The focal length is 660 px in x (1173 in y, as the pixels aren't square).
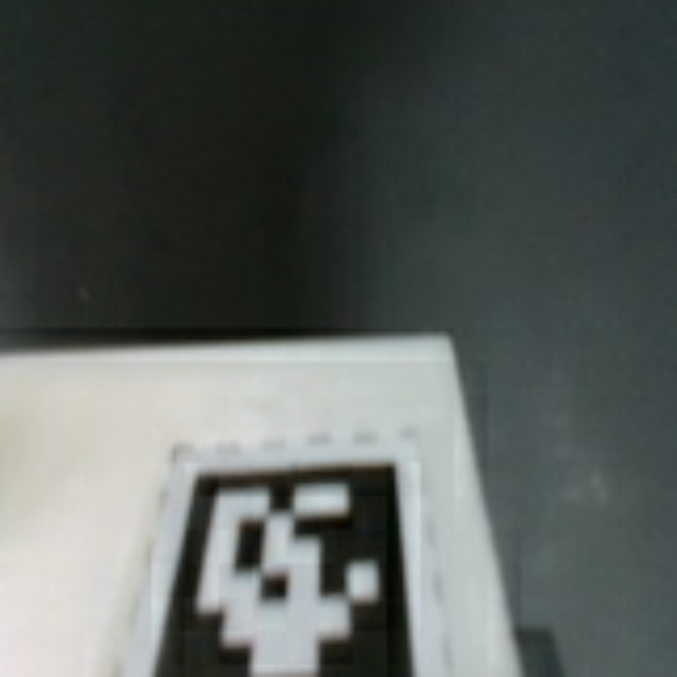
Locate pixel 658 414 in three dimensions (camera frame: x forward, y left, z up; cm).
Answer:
(13.8, -6.7, -0.9)

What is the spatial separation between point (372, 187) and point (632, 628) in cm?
8.3

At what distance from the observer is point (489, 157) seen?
0.13 meters

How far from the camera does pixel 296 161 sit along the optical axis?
0.13m

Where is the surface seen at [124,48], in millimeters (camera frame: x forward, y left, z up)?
(124, 40, 30)

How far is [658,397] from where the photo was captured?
0.452 feet

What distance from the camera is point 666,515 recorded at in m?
0.14

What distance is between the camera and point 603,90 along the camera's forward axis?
0.12 meters

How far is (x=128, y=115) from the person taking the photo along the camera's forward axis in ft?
0.42

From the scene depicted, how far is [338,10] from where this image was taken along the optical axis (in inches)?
4.80

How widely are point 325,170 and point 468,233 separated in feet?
0.10

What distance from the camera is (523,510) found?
14.4 cm

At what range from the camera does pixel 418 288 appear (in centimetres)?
13.3

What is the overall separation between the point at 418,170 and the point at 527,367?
3.3 centimetres

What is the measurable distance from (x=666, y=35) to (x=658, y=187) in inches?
0.64

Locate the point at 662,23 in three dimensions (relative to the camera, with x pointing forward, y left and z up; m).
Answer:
(0.121, -0.060, 0.033)

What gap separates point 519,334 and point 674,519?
0.04 metres
